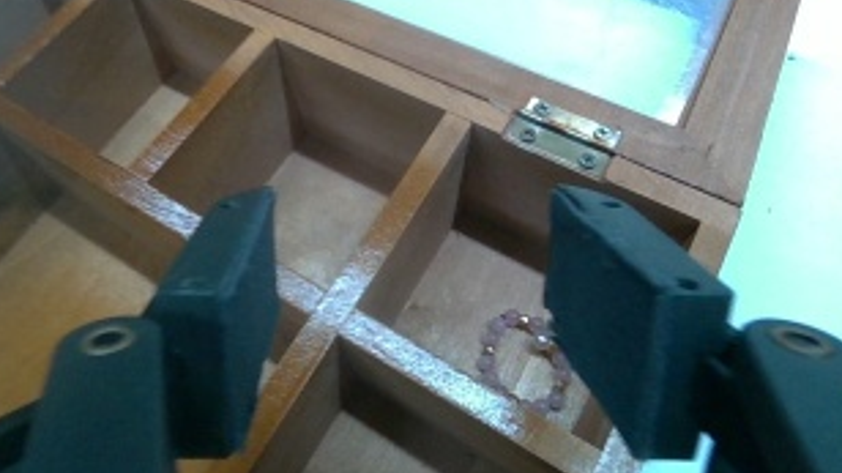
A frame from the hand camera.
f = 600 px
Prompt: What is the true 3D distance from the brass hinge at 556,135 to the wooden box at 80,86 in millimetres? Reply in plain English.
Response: Just about 152 millimeters.

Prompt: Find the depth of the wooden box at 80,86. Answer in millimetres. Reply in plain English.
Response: Approximately 198 millimeters.

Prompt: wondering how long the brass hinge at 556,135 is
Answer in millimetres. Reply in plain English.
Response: I make the brass hinge at 556,135 about 25 millimeters.

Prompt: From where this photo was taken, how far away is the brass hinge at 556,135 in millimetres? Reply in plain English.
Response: 146 millimeters or so.

